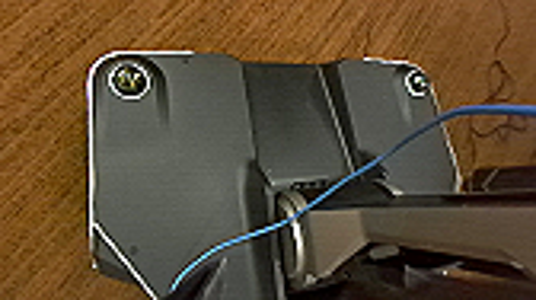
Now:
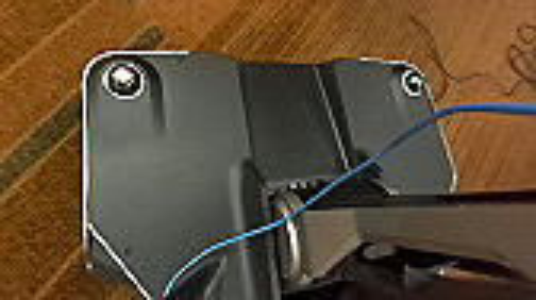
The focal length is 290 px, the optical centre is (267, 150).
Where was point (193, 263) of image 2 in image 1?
[197, 263]
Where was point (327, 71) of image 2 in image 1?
[330, 71]
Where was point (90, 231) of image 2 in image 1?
[97, 231]
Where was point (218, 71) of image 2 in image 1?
[222, 72]
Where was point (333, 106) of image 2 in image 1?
[336, 105]
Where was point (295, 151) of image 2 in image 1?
[298, 151]
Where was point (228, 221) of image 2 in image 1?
[232, 221]
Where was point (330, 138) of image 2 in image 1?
[333, 137]
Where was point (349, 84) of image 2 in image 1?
[352, 84]
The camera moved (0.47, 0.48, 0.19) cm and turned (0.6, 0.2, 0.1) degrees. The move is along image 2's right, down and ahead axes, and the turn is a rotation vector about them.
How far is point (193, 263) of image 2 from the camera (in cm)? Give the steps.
Same point in image 1: (197, 263)
Lens distortion: small
Without the rotation = (197, 263) rotated by (-0.6, -0.2, -0.1) degrees = (196, 267)
Disparity in y = 267 - 263 = 4 px, too small to triangulate
Depth by eye ≈ 36.8 cm
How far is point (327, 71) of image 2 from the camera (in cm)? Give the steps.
Same point in image 1: (330, 71)
Lens distortion: small
Without the rotation = (330, 71) rotated by (-0.6, -0.2, -0.1) degrees = (329, 74)
Disparity in y = 74 - 71 = 3 px, too small to triangulate
Depth by eye ≈ 55.2 cm
